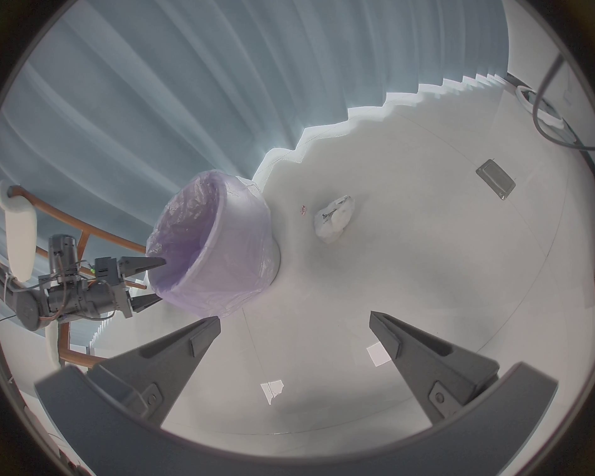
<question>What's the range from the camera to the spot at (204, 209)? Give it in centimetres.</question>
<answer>The spot at (204, 209) sits about 31.3 centimetres away.</answer>
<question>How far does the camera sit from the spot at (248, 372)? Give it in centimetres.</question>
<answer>Estimated at 32.1 centimetres.</answer>
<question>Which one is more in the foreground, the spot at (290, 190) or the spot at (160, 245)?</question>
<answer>Looks like the spot at (160, 245).</answer>
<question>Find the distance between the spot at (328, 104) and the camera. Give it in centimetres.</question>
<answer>Maybe 46.5 centimetres.</answer>
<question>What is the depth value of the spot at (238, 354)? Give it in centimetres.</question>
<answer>34.9 centimetres.</answer>
